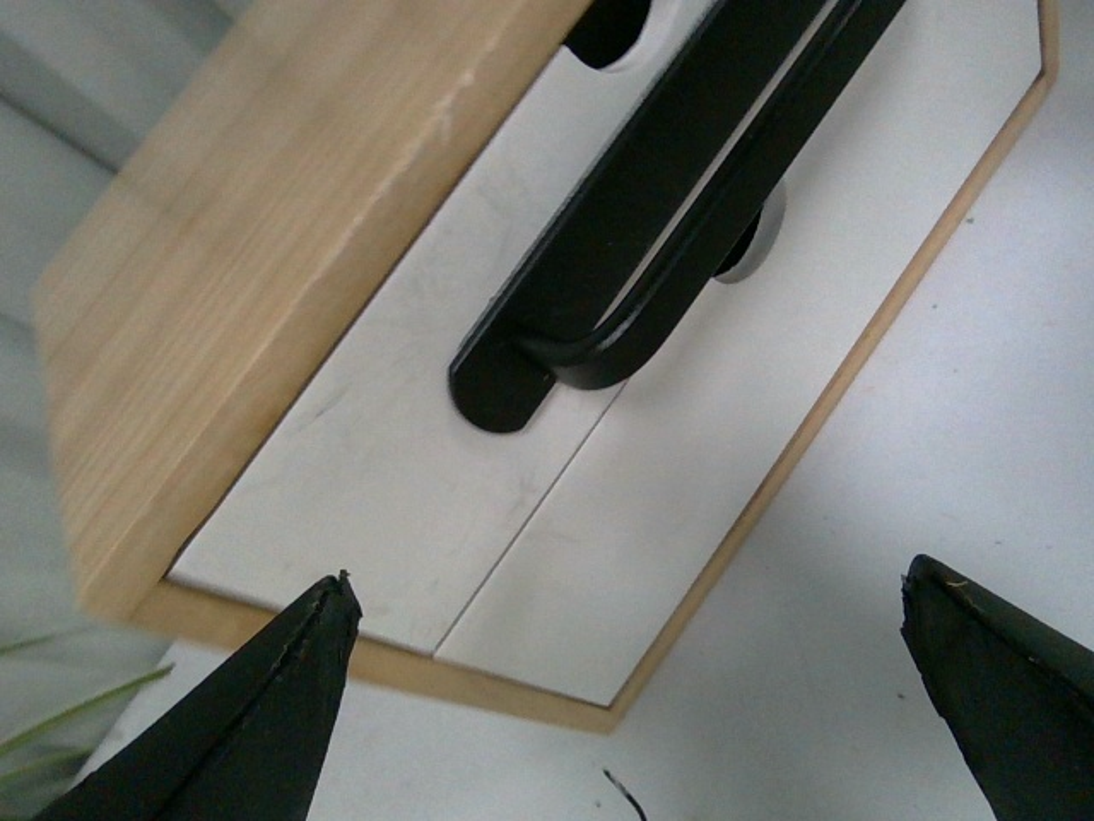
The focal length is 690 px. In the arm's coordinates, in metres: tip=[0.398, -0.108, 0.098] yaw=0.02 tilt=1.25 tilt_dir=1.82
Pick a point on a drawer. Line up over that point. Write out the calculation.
Drawer: at (395, 460)
Spot straight below the gripper: (875, 763)
Offset right in the picture: about -0.056 m
Offset up in the picture: about 0.042 m
Picture right, in the arm's axes = (cos(yaw), sin(yaw)) = (cos(0.02), sin(0.02)) = (1.000, 0.020)
Picture up, in the arm's axes = (-sin(yaw), cos(yaw)) = (-0.020, 1.000)
Move = offset right * picture right + offset up * picture up = -0.056 * (1.000, 0.020) + 0.042 * (-0.020, 1.000) = (-0.057, 0.041) m
Target = tip + move = (0.398, -0.108) + (-0.057, 0.041) = (0.341, -0.067) m
Distance to move = sqrt((-0.057)^2 + 0.041^2) = 0.070 m
Lined up before the move (within 0.02 m)? 0.070 >= 0.02, so no
